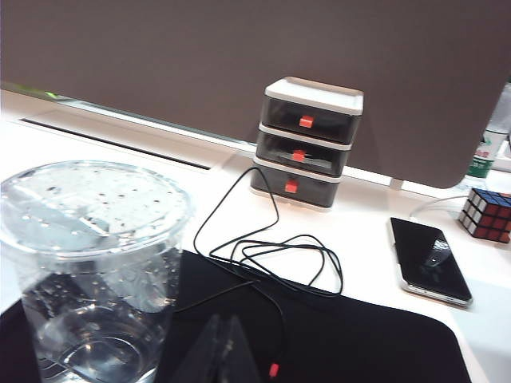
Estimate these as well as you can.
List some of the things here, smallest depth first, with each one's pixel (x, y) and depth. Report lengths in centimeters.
black mouse pad: [339, 338], 31.3 cm
black cable: [236, 256], 40.0 cm
black smartphone: [428, 266], 42.8 cm
small drawer organizer: [308, 128], 49.2 cm
Rubik's cube: [486, 215], 52.3 cm
plastic bottle: [499, 126], 70.3 cm

